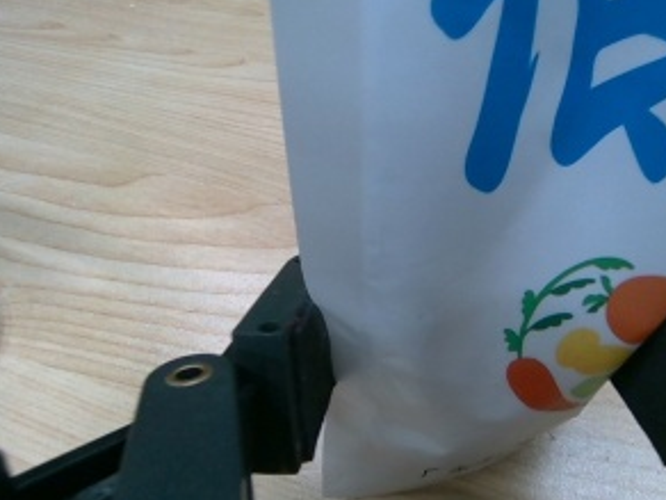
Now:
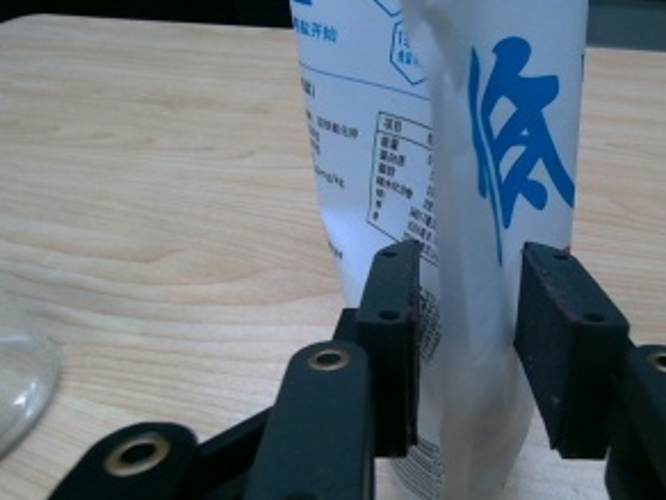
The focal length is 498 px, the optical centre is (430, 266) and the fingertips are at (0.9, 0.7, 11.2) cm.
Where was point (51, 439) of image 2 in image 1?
out of view
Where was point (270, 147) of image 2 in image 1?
[263, 56]
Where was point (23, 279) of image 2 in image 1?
out of view
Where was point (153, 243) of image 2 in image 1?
[121, 163]
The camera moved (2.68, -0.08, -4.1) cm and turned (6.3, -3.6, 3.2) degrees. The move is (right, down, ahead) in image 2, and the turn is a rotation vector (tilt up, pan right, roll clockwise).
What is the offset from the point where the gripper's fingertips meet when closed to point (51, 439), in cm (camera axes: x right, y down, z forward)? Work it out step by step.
Match in image 1: out of view, so can't triangulate
Depth ≈ 17.6 cm
Right of the camera ≈ -13.6 cm
Down from the camera ≈ 6.2 cm
Offset = (right, down, depth) − fingertips = (-13.6, 6.2, 17.6) − (0.9, 0.7, 11.2) = (-14.5, 5.5, 6.4) cm
Between the fingers? no
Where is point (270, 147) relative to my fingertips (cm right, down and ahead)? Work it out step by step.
Match in image 1: (263, 56)
Lens distortion: small
Without the rotation = (263, 56) rotated by (-6.3, 3.6, -3.2) degrees = (293, 129)
Disparity in x = 293 − 270 = 23 px
Pixels from centre = 293 − 430 = -137 px
Depth = (focal length × move right − pixels from centre × move ahead) ÷ disparity = (498 × 2.68 − (-137) × (-4.1)) ÷ 23 = (1334.64 − 561.7) ÷ 23 = 772.94 ÷ 23 = 33.6 cm
Right of the camera = (x − centre x) × depth ÷ focal length = (270 − 430) × 33.6 ÷ 498 = -10.8 cm
Down from the camera = (y − centre y) × depth ÷ focal length = (147 − 266) × 33.6 ÷ 498 = -8.0 cm
Offset = (right, down, depth) − fingertips = (-10.8, -8.0, 33.6) − (0.9, 0.7, 11.2) = (-11.7, -8.7, 22.4) cm
Between the fingers? no
